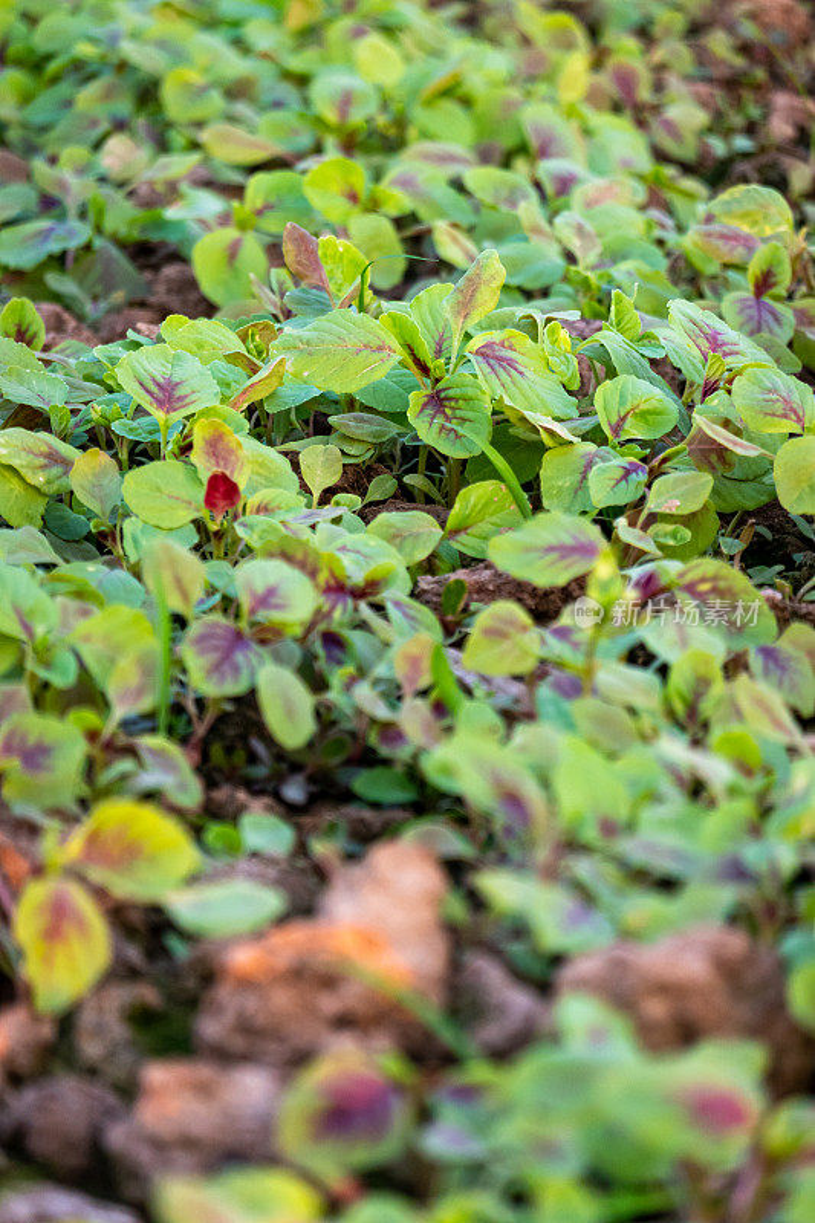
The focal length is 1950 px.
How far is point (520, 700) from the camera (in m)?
0.622
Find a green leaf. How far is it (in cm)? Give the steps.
Pixel: (132, 850)
Edge pixels: (69, 836), (199, 862)
Apparent size = √((199 − 69)² + (862 − 836)²) = 133 px
Real size ≈ 3.5 cm
Depth = focal length × real size / apparent size = 1950 × 3.5 / 133 = 51.3 cm
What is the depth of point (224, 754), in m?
0.620
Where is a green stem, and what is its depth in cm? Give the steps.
Pixel: (162, 658)
Edge pixels: (159, 578), (164, 734)
Apparent size = √((164 − 159)² + (734 − 578)²) = 156 px
Real size ≈ 4.7 cm
Depth = focal length × real size / apparent size = 1950 × 4.7 / 156 = 58.8 cm
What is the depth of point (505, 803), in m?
0.527
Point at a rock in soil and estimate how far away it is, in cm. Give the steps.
Pixel: (337, 968)
Edge pixels: (205, 1051), (444, 892)
Apparent size = √((444 − 205)² + (1051 − 892)²) = 287 px
Real size ≈ 7.3 cm
Depth = focal length × real size / apparent size = 1950 × 7.3 / 287 = 49.6 cm
